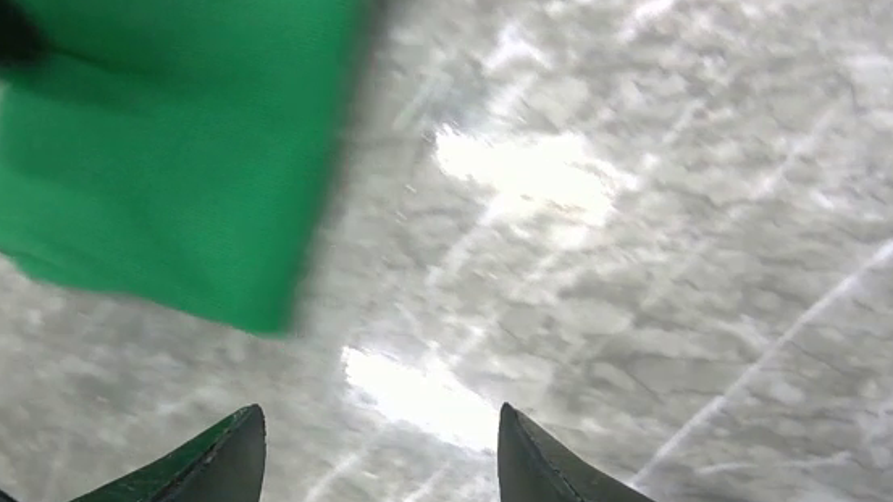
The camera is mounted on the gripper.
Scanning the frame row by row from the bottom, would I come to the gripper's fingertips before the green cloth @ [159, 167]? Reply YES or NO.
YES.
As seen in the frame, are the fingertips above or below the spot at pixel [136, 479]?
Above.
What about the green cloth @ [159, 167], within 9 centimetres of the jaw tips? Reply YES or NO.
NO.
